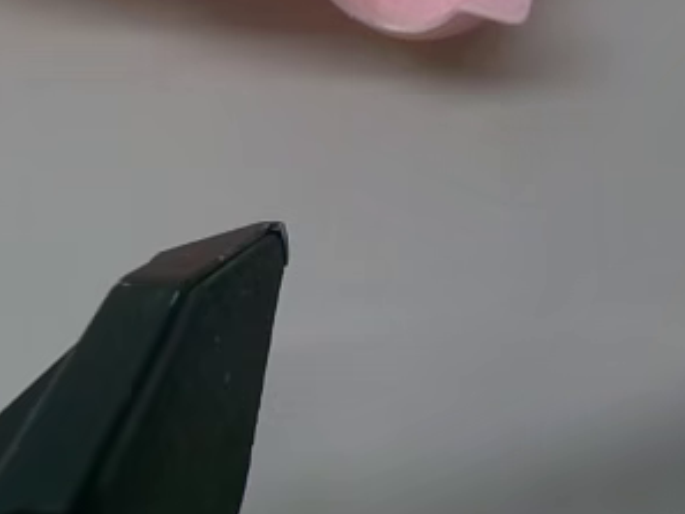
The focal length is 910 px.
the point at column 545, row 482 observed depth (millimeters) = 137
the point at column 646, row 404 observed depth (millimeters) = 141
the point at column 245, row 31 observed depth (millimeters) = 176
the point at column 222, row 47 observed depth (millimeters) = 175
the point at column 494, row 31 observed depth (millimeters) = 172
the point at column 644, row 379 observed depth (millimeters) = 143
